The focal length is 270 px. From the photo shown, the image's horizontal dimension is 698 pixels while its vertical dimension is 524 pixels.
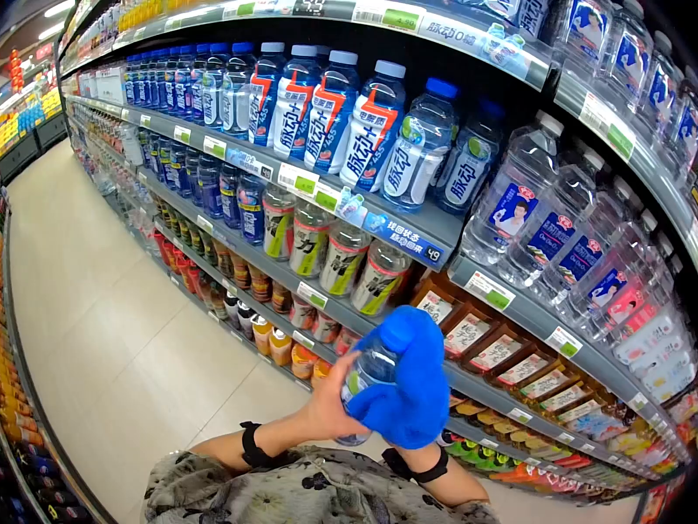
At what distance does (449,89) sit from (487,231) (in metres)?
0.199

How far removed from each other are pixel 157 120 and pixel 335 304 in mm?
721

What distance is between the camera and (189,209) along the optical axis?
0.747 metres

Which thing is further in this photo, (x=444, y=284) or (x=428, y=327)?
(x=444, y=284)

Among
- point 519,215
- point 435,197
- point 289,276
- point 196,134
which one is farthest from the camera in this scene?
point 289,276

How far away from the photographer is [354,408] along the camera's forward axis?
0.250 metres

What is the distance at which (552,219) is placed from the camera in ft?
0.886

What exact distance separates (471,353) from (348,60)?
0.606 metres

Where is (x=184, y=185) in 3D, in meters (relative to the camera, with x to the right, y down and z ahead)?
(-0.511, -0.247, 0.704)

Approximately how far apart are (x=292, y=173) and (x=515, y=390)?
717 millimetres

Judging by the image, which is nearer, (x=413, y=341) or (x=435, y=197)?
(x=413, y=341)

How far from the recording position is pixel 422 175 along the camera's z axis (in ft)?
1.153

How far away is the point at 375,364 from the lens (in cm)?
27.3

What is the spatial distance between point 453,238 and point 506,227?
0.309 feet

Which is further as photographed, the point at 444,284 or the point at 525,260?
the point at 444,284

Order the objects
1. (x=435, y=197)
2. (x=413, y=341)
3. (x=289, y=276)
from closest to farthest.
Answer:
(x=413, y=341) → (x=435, y=197) → (x=289, y=276)

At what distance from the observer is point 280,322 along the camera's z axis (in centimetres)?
90.4

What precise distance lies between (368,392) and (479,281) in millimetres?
243

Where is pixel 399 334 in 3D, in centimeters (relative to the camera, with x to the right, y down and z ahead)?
(5.1, 7.3, 26.0)

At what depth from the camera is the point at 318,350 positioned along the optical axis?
0.867m

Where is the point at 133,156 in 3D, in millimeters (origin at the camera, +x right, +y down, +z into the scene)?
(-891, -455, 783)

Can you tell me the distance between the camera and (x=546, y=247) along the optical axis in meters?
0.295

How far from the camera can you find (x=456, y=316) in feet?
1.661
